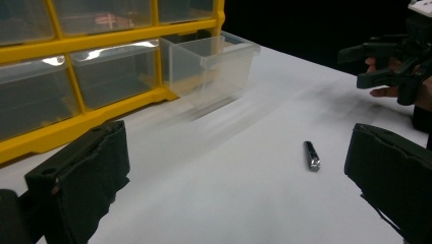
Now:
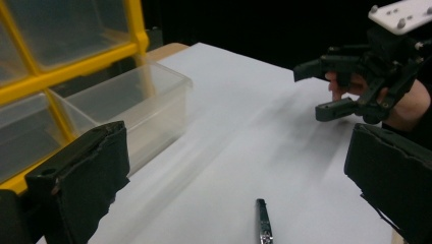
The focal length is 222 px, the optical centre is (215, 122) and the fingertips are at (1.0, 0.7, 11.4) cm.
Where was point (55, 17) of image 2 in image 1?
out of view
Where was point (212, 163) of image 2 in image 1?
[265, 117]
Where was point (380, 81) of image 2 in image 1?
[414, 59]
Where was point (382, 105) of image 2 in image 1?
[415, 73]
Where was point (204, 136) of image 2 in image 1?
[257, 101]
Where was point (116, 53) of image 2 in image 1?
[201, 23]
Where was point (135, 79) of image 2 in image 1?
[208, 45]
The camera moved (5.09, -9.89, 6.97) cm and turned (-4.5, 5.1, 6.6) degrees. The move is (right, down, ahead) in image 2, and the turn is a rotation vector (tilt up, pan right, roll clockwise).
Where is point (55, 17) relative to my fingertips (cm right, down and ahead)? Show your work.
In image 1: out of view, so can't triangulate
Depth ≈ 21.4 cm
Right of the camera ≈ -15.7 cm
Down from the camera ≈ -10.2 cm
Offset = (right, down, depth) − fingertips = (-15.7, -10.2, 21.4) − (1.0, 0.7, 11.4) = (-16.7, -10.9, 10.0) cm
Between the fingers? no
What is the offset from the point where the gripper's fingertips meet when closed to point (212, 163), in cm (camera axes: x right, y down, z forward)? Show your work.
In image 1: (265, 117)
Lens distortion: small
Without the rotation = (265, 117) rotated by (4.5, -5.1, -6.6) degrees = (243, 95)
Parallax in y = 95 − 163 = -68 px
Pixels from centre = 95 − 122 = -27 px
Depth = (focal length × move down − pixels from centre × move ahead) ÷ parallax = (222 × (-9.89) − (-27) × 6.97) ÷ (-68) = (-2195.58 − (-188.19)) ÷ (-68) = -2007.39 ÷ (-68) = 29.5 cm
Right of the camera = (x − centre x) × depth ÷ focal length = (212 − 215) × 29.5 ÷ 222 = -0.4 cm
Down from the camera = (y − centre y) × depth ÷ focal length = (163 − 122) × 29.5 ÷ 222 = 5.4 cm
Offset = (right, down, depth) − fingertips = (-0.4, 5.4, 29.5) − (1.0, 0.7, 11.4) = (-1.4, 4.7, 18.1) cm
Between the fingers? no
